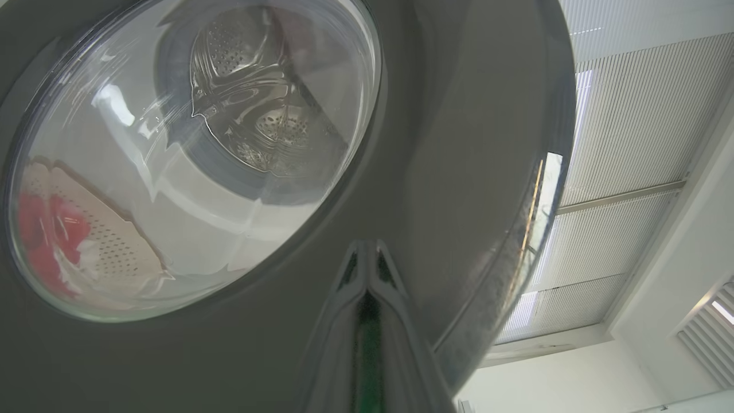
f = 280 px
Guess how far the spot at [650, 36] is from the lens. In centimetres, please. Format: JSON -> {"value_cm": 124.7}
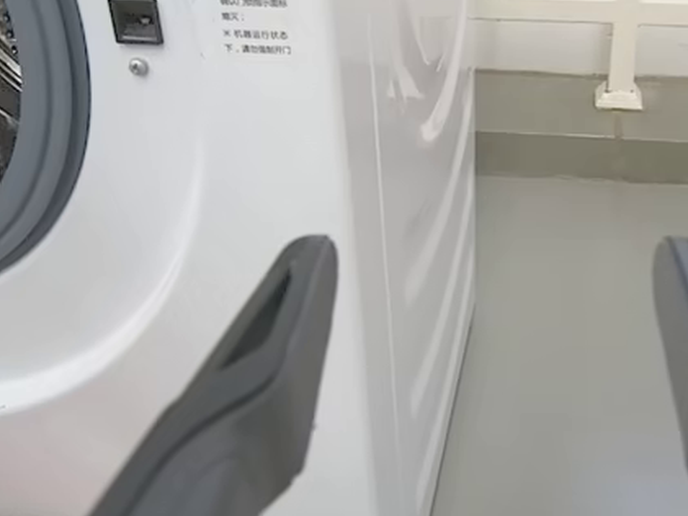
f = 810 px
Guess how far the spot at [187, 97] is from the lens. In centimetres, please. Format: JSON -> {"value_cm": 38.9}
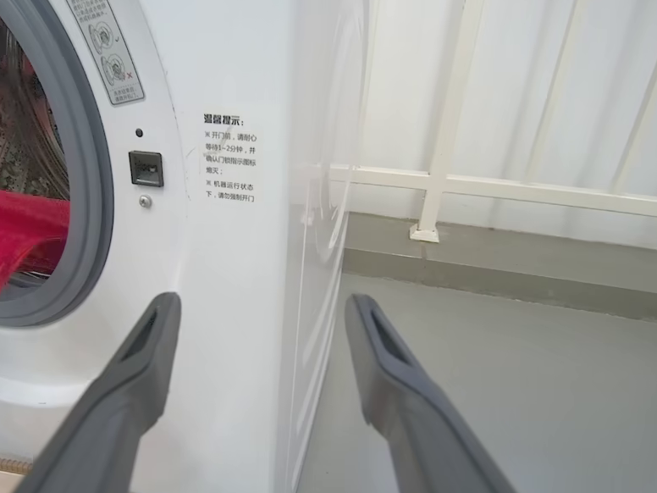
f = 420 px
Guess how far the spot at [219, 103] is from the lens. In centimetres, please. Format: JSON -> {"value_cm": 21.4}
